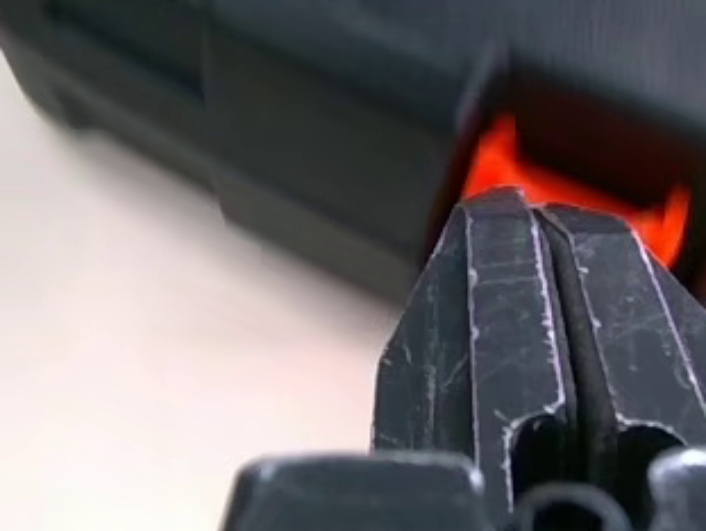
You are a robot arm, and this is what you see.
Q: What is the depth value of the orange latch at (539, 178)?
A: 5 inches
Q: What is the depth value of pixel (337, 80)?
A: 5 inches
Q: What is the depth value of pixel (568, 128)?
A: 5 inches
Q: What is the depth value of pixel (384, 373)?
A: 3 inches
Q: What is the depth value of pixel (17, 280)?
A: 6 inches
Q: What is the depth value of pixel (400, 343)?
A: 3 inches
